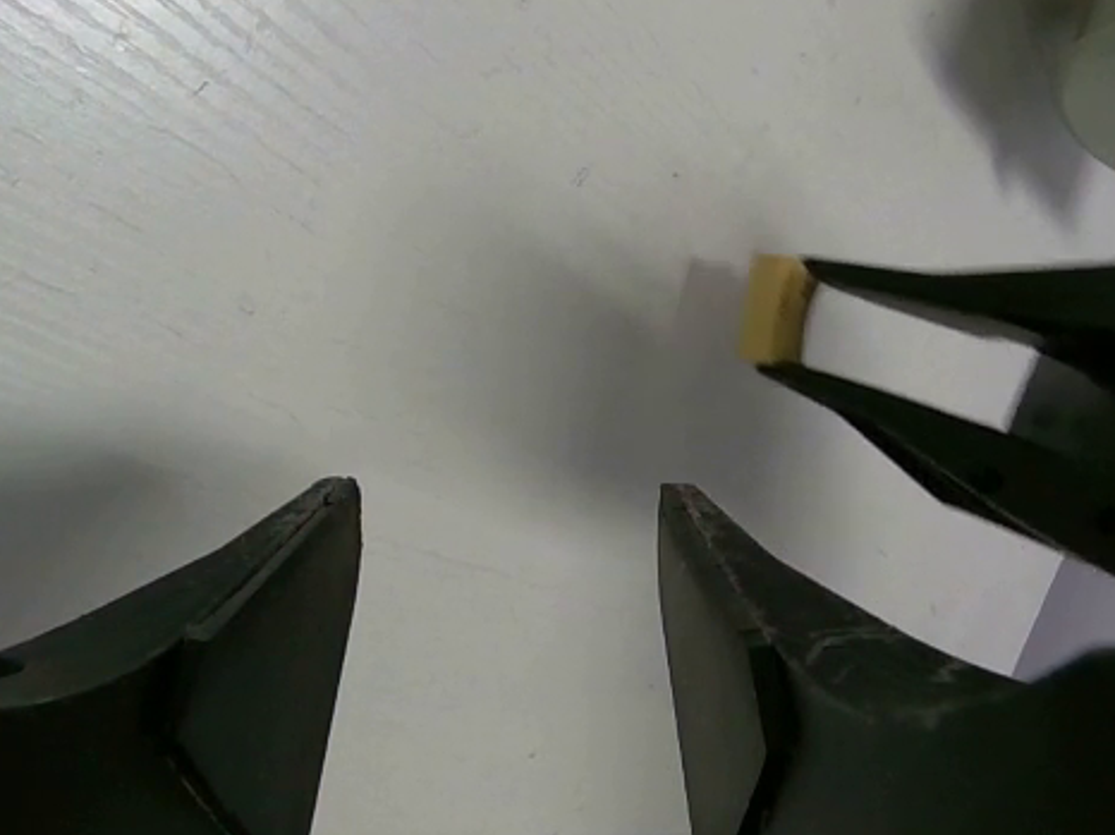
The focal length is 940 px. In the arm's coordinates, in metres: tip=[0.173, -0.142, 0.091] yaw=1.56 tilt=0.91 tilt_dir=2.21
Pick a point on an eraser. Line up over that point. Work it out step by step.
Eraser: at (774, 309)
Going straight down, the gripper lands at: (249, 374)
Offset right in the picture ≈ 0.146 m
Offset up in the picture ≈ -0.009 m (as if seen from straight overhead; perspective puts the point's pixel above the landing spot)
Picture right, in the arm's axes = (cos(yaw), sin(yaw)) = (cos(1.56), sin(1.56)) = (0.011, 1.000)
Picture up, in the arm's axes = (-sin(yaw), cos(yaw)) = (-1.000, 0.011)
Move = offset right × picture right + offset up × picture up = 0.146 × (0.011, 1.000) + (-0.009) × (-1.000, 0.011) = (0.011, 0.146) m
Goal = tip + move = (0.173, -0.142) + (0.011, 0.146) = (0.184, 0.004) m
Length of the move = √(0.011² + 0.146²) = 0.146 m
Lined up to begin with (within 0.02 m)? 0.146 ≥ 0.02, so no
